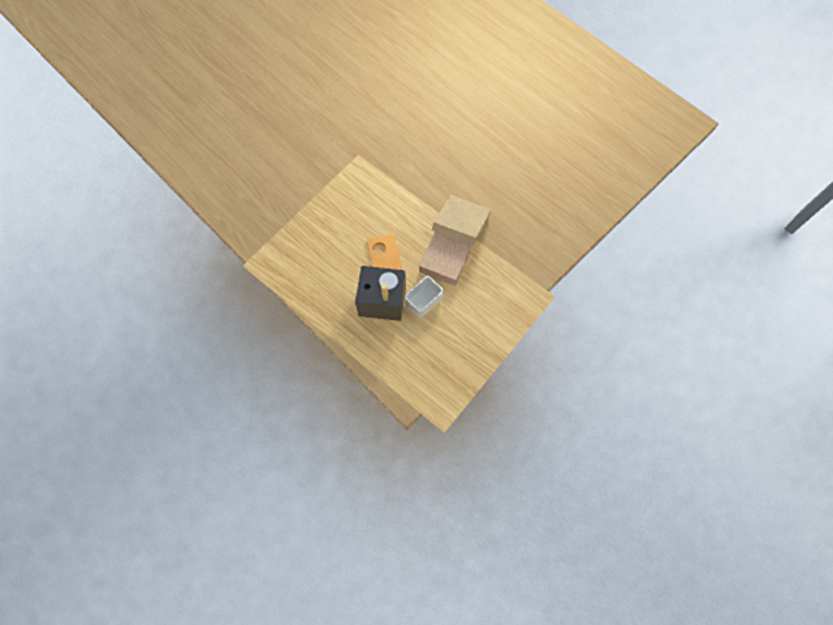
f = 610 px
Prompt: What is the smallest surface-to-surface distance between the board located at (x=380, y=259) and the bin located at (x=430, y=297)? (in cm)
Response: 4

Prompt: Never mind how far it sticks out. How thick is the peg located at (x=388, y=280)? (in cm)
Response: 3

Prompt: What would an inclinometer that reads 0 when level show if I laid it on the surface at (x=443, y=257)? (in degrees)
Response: 0

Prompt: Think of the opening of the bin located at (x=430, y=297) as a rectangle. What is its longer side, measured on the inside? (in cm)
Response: 6

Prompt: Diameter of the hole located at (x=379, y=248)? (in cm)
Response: 3

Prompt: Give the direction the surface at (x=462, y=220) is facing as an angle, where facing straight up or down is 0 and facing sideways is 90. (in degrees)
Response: 23

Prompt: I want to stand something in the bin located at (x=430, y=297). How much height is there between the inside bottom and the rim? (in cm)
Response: 3

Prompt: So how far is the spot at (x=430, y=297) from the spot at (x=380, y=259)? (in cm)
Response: 13

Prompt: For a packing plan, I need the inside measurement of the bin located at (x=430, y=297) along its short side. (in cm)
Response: 4

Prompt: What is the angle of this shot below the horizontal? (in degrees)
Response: 68

